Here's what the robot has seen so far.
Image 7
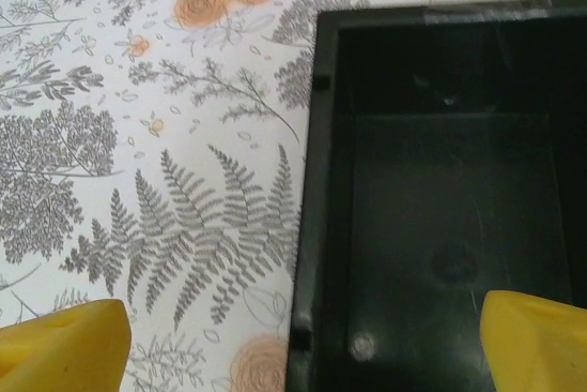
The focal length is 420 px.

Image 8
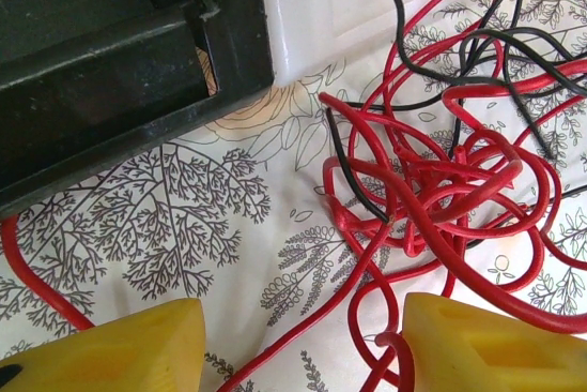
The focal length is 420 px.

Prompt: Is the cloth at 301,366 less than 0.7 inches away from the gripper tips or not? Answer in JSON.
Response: {"answer": false}

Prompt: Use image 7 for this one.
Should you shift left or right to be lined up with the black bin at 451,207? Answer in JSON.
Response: {"answer": "right"}

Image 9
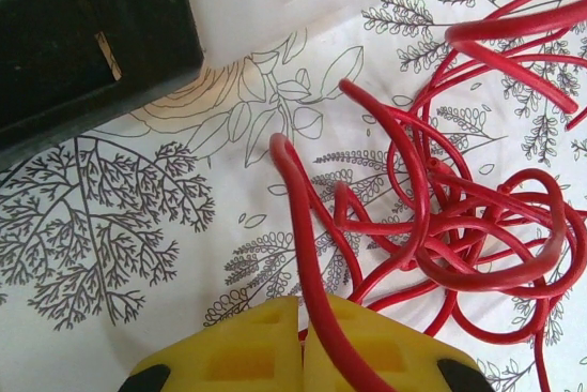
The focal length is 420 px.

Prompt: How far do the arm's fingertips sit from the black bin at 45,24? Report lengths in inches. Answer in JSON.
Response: {"answer_in": 2.9}

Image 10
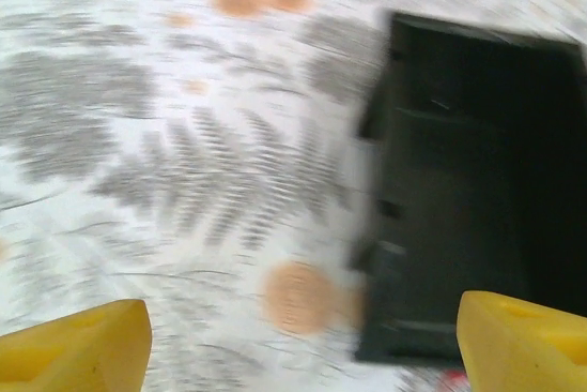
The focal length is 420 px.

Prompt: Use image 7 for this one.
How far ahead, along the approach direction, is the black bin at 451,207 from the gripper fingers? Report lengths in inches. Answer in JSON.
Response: {"answer_in": 4.2}

